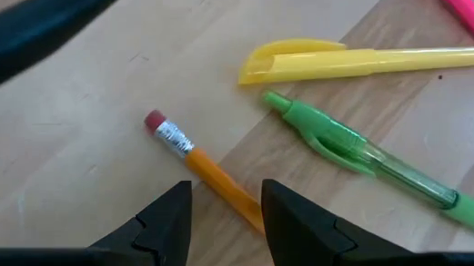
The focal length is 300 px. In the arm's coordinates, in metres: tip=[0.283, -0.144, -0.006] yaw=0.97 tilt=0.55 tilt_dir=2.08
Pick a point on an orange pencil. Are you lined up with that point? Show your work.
Orange pencil: at (204, 167)
Where the gripper would land: (227, 194)
Gap right in the picture ≈ -0.009 m
Gap up in the picture ≈ 0.010 m
Picture right, in the arm's axes = (cos(yaw), sin(yaw)) = (cos(0.97), sin(0.97)) = (0.565, 0.825)
Picture up, in the arm's axes = (-sin(yaw), cos(yaw)) = (-0.825, 0.565)
Move = gap right × picture right + gap up × picture up = -0.009 × (0.565, 0.825) + 0.010 × (-0.825, 0.565) = (-0.013, -0.002) m
Goal = tip + move = (0.283, -0.144) + (-0.013, -0.002) = (0.270, -0.146) m
Length of the move = √((-0.013)² + (-0.002)²) = 0.013 m
Lined up (within 0.02 m)? 0.013 < 0.02, so yes
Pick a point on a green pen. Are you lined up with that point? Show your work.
Green pen: at (364, 154)
Where the gripper would land: (227, 194)
Gap right in the picture ≈ 0.058 m
Gap up in the picture ≈ 0.016 m
Picture right, in the arm's axes = (cos(yaw), sin(yaw)) = (cos(0.97), sin(0.97)) = (0.565, 0.825)
Picture up, in the arm's axes = (-sin(yaw), cos(yaw)) = (-0.825, 0.565)
Move = gap right × picture right + gap up × picture up = 0.058 × (0.565, 0.825) + 0.016 × (-0.825, 0.565) = (0.020, 0.057) m
Goal = tip + move = (0.283, -0.144) + (0.020, 0.057) = (0.303, -0.087) m
Length of the move = √(0.020² + 0.057²) = 0.060 m
Lined up (within 0.02 m)? 0.060 ≥ 0.02, so no
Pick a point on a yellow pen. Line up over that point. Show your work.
Yellow pen: at (364, 63)
Where the gripper would land: (227, 194)
Gap right in the picture ≈ 0.059 m
Gap up in the picture ≈ 0.055 m
Picture right, in the arm's axes = (cos(yaw), sin(yaw)) = (cos(0.97), sin(0.97)) = (0.565, 0.825)
Picture up, in the arm's axes = (-sin(yaw), cos(yaw)) = (-0.825, 0.565)
Move = gap right × picture right + gap up × picture up = 0.059 × (0.565, 0.825) + 0.055 × (-0.825, 0.565) = (-0.012, 0.080) m
Goal = tip + move = (0.283, -0.144) + (-0.012, 0.080) = (0.271, -0.064) m
Length of the move = √((-0.012)² + 0.080²) = 0.081 m
Already lined up (within 0.02 m)? 0.081 ≥ 0.02, so no
